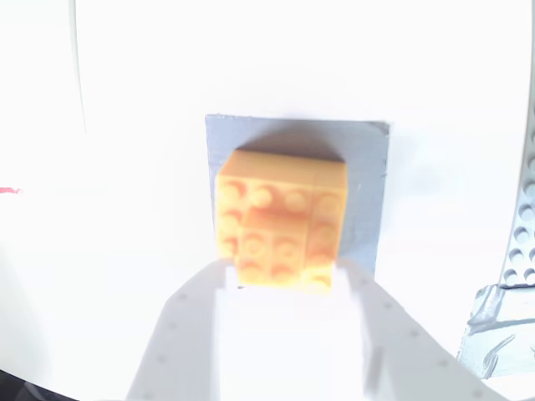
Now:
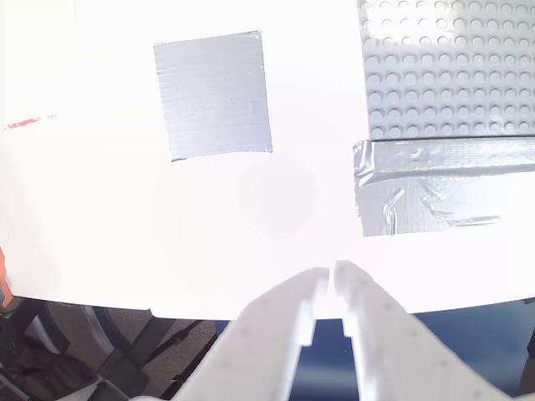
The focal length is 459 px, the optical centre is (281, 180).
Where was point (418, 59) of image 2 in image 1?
out of view
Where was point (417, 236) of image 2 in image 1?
[511, 376]
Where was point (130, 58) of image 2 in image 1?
[168, 134]
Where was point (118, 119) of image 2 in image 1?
[142, 219]
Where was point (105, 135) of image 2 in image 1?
[122, 237]
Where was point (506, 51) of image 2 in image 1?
out of view
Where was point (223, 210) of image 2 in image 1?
[289, 350]
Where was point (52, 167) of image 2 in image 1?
[42, 257]
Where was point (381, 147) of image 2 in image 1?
[510, 294]
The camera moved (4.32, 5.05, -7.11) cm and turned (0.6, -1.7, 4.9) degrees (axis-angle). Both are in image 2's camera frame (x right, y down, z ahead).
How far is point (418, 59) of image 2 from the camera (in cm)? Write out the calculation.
Match in image 1: out of view, so can't triangulate
Depth ~ 18.8 cm
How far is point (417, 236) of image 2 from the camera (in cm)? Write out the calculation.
Match in image 1: (511, 376)
Lens distortion: too large to triangulate
Depth ~ 22.3 cm
